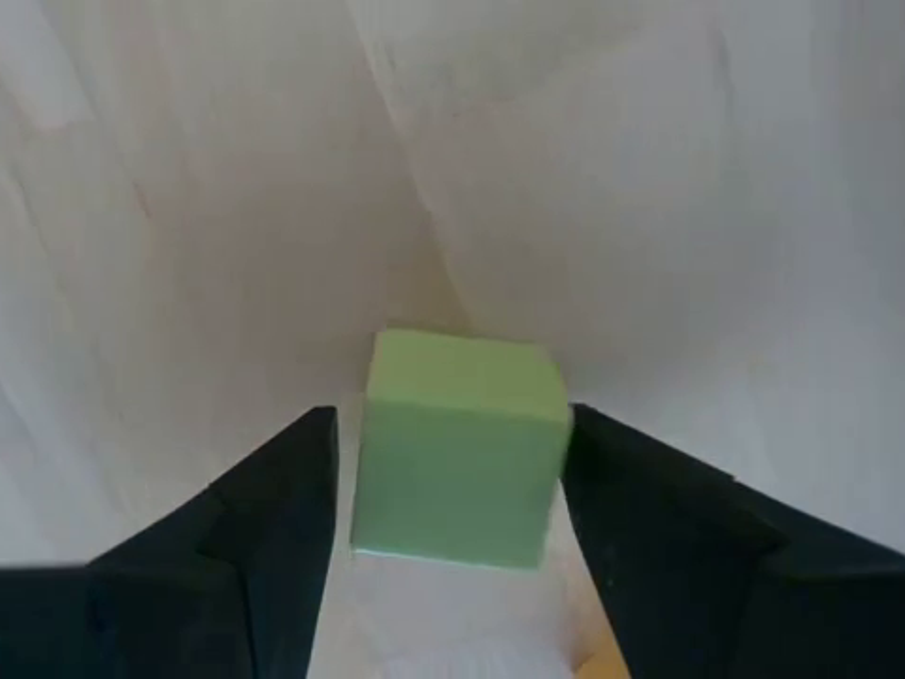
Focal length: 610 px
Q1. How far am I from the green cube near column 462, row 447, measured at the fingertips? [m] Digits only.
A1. 0.016

